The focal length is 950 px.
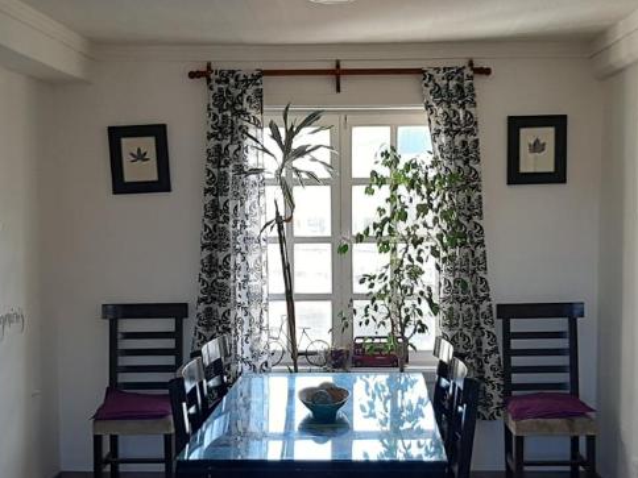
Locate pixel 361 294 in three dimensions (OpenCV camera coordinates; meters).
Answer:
(0.25, 0.32, 5.39)

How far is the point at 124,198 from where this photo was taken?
5.34 metres

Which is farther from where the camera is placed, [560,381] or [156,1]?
[560,381]

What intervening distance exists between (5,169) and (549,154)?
9.37 feet

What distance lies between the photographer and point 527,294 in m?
5.29

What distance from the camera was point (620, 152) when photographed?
16.1 ft

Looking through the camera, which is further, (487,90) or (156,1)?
(487,90)

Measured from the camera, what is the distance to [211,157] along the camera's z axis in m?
5.17

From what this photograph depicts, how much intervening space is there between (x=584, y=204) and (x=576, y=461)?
4.63 feet

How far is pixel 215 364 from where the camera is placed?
402cm

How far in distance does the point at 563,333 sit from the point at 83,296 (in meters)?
2.68

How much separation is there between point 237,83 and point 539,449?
2.63 metres

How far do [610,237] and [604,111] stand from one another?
71 centimetres

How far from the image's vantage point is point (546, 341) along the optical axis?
5.23 meters

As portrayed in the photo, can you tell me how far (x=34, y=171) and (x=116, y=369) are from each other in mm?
1148

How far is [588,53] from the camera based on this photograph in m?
5.17

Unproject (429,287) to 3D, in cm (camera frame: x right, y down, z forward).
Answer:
(61, 27, 524)

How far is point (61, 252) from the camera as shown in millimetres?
5341

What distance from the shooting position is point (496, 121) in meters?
5.26

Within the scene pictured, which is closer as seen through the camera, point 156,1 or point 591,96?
point 156,1

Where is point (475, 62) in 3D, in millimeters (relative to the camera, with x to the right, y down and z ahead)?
(855, -961, 5237)
